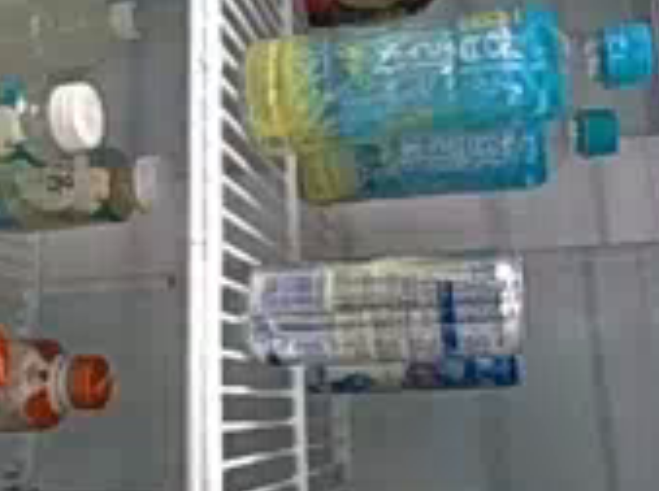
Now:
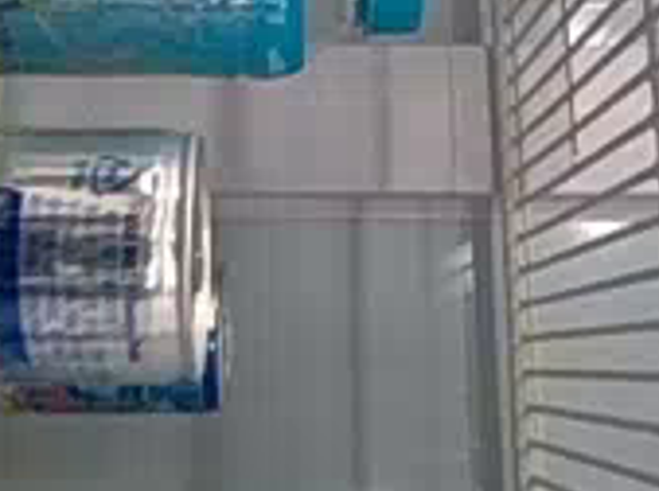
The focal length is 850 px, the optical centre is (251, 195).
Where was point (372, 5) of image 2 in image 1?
[586, 141]
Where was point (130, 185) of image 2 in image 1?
[493, 274]
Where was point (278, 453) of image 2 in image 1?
[548, 424]
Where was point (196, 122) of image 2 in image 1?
[469, 205]
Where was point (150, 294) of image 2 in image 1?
[506, 318]
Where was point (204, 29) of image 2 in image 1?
[487, 169]
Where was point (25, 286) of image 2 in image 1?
[457, 318]
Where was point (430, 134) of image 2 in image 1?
[636, 200]
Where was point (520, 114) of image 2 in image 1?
out of view
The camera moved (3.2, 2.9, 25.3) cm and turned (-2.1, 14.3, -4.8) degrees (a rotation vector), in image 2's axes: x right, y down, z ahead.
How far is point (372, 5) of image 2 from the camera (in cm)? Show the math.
Same point in image 1: (586, 141)
Lens distortion: small
Without the rotation = (586, 141) rotated by (2.1, -14.3, 4.8) degrees = (364, 132)
Shift in y = 132 − 5 = 127 px
Pixels from centre = 132 − 195 = -63 px
Depth = (focal length × move down − pixels from centre × move ahead) / shift = (850 × 2.9 − (-63) × 25.3) / 127 = (2465 − (-1593.9)) / 127 = 4058.9 / 127 = 32.0 cm
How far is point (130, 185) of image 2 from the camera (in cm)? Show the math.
Same point in image 1: (493, 274)
Lens distortion: small
Without the rotation = (493, 274) rotated by (2.1, -14.3, 4.8) degrees = (269, 251)
Shift in x = 269 − 130 = 139 px
Pixels from centre = 269 − 251 = 18 px
Depth = (focal length × move right − pixels from centre × move ahead) / shift = (850 × 3.2 − 18 × 25.3) / 139 = (2720 − 455.4) / 139 = 2264.6 / 139 = 16.3 cm
